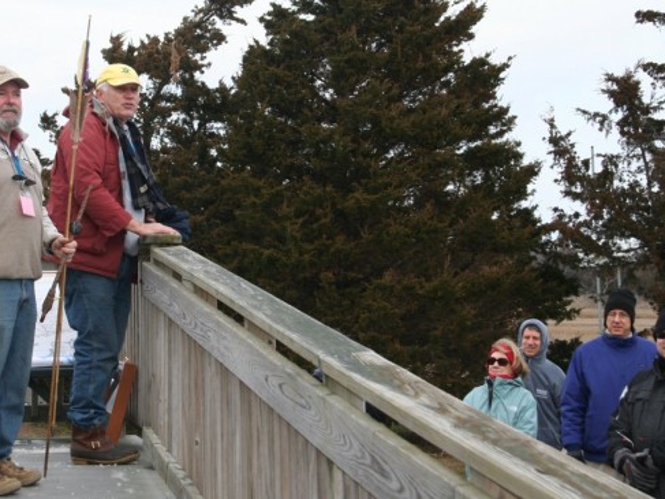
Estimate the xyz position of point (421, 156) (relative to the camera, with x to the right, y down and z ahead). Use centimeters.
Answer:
(255, -266, 3230)

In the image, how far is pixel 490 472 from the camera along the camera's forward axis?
215cm

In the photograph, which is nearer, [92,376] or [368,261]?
[92,376]

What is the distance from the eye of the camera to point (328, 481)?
3107 millimetres

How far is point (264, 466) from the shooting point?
370 centimetres

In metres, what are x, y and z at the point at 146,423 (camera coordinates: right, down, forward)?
(-0.96, 0.90, 5.84)

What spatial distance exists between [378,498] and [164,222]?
3381mm

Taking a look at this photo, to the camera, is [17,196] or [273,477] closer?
[273,477]

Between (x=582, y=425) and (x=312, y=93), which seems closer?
(x=582, y=425)

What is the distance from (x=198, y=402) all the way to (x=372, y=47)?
100.0 feet

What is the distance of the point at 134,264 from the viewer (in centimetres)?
573

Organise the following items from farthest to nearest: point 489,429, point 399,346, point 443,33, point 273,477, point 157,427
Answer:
point 443,33
point 399,346
point 157,427
point 273,477
point 489,429

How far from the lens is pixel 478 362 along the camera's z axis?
30736mm

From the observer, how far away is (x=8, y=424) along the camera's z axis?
490 centimetres

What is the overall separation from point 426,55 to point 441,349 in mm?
9156

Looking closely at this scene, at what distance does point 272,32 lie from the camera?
1400 inches

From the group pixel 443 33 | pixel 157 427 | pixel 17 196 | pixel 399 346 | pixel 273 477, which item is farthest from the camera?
pixel 443 33

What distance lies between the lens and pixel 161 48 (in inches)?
1527

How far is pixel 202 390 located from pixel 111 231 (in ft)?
3.70

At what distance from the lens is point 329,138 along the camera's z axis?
1253 inches

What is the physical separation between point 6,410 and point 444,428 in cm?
303

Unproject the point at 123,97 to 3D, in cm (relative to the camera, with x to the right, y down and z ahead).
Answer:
(-101, -73, 544)

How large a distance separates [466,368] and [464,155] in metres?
6.53
